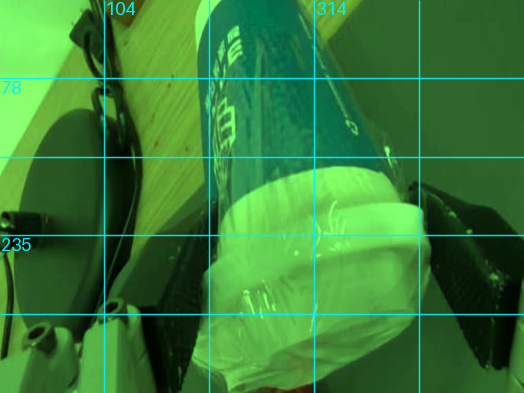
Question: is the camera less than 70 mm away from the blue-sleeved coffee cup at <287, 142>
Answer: nope

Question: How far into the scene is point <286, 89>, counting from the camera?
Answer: Approximately 135 mm.

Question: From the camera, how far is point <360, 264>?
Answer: It's 105 mm away.

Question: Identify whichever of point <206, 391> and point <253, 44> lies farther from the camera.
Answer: Point <206, 391> is deeper.

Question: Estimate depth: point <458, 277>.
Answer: Its depth is about 102 mm.

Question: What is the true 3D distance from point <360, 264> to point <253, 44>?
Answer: About 88 mm apart.

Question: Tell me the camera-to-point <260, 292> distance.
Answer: The camera is 105 mm from point <260, 292>.

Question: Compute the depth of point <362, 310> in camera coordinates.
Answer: Around 108 mm.

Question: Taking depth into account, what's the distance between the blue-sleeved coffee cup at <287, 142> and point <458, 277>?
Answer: They're about 65 mm apart.

